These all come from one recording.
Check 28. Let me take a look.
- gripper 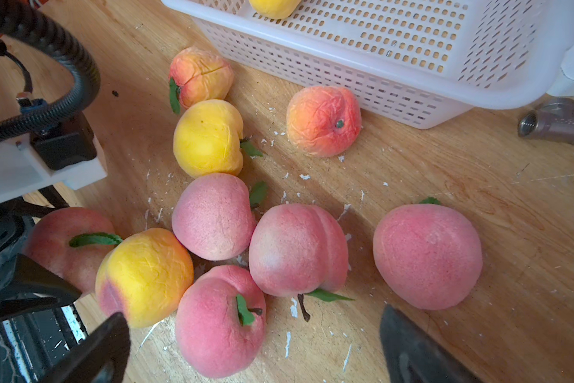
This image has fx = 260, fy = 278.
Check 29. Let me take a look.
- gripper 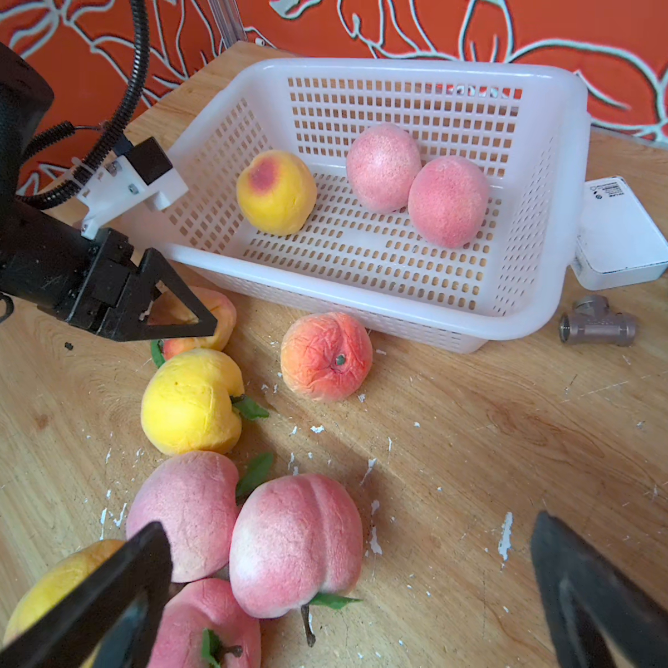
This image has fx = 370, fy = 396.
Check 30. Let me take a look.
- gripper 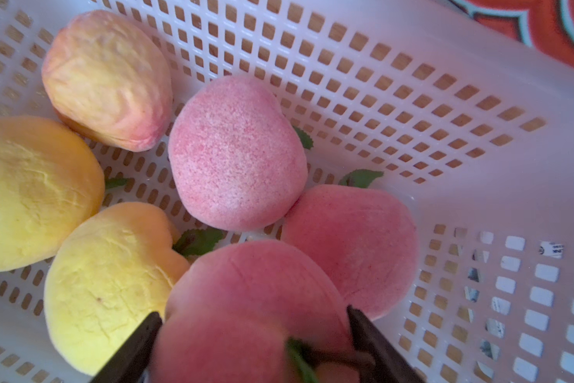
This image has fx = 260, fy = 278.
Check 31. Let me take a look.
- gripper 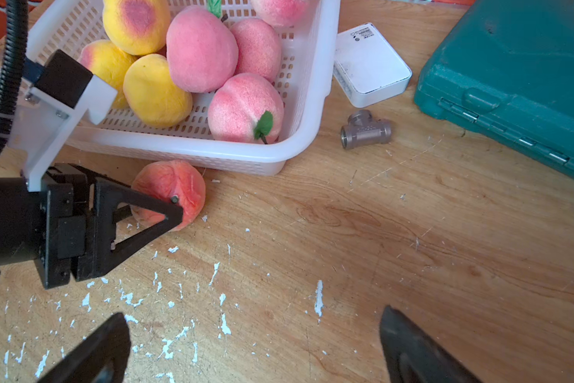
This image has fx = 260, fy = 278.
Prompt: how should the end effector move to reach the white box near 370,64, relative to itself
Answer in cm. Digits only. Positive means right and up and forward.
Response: [+13.8, +6.0, +28.0]

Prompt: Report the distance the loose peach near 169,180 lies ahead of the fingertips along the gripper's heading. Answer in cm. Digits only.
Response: 15.1

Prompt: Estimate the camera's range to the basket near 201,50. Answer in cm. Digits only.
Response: 24.7

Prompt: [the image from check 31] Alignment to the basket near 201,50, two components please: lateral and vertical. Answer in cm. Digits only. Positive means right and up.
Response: [-5.4, +7.8]

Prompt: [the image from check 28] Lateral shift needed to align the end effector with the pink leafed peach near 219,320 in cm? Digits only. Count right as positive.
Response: -2.7

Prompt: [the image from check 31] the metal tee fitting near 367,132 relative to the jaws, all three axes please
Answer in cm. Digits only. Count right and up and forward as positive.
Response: [+11.7, +0.3, +20.7]

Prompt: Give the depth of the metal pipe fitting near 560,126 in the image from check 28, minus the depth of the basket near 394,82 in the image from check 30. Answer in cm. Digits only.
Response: 11.1

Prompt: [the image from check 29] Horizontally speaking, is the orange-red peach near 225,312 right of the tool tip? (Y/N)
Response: N

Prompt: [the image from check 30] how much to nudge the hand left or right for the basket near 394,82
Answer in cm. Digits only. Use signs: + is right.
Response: +6.7

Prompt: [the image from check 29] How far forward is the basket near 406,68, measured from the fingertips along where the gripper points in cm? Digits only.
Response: 37.4

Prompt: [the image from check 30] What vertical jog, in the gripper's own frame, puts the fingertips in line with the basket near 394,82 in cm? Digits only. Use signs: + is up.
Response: +6.9

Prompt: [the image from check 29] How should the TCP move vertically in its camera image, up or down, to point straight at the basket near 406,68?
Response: up

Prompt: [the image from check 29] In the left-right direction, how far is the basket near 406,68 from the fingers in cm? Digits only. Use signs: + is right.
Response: +5.0

